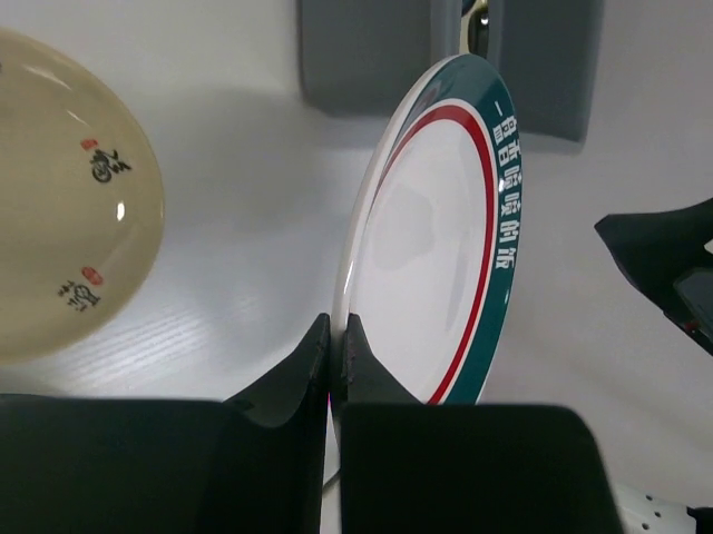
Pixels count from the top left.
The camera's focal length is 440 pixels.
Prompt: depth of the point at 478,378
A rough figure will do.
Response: 267 mm

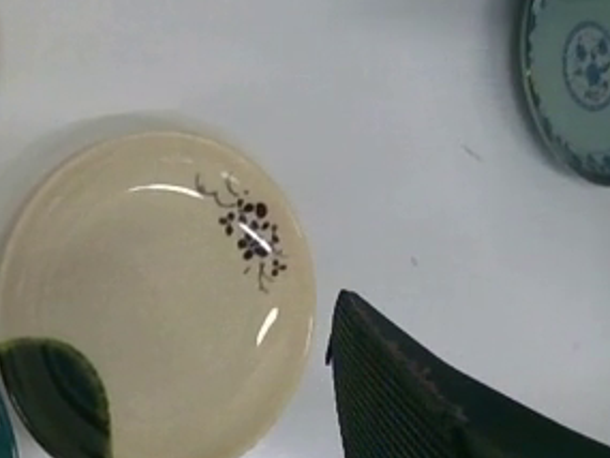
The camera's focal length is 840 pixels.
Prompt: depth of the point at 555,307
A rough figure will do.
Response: 522 mm

